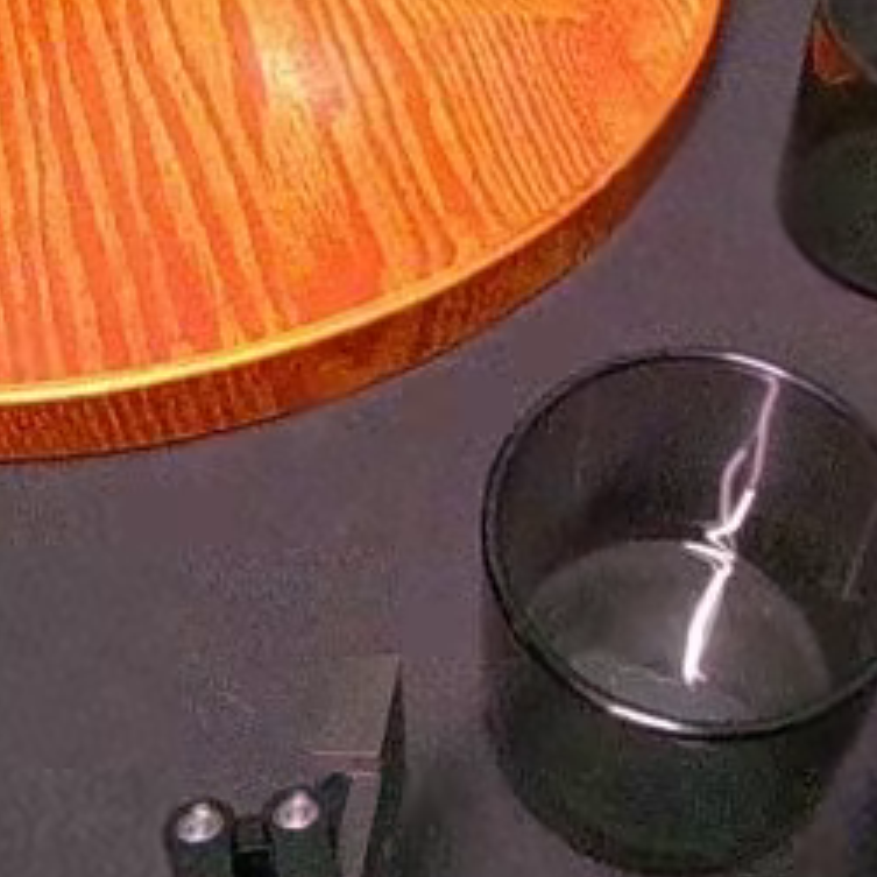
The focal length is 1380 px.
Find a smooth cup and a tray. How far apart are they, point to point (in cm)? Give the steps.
Smooth cup: pixel (700, 525), depth ≈ 25.3 cm
Tray: pixel (141, 158), depth ≈ 31.6 cm
Gap in the image plane ≈ 14.5 cm
Depth gap = 31.6 − 25.3 = 6.3 cm
Total distance = √(gap in the image plane² + depth gap²) = √(14.5² + 6.3²) = 15.8 cm
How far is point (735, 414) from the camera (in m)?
0.230
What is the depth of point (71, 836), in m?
0.219
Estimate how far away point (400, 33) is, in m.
0.353
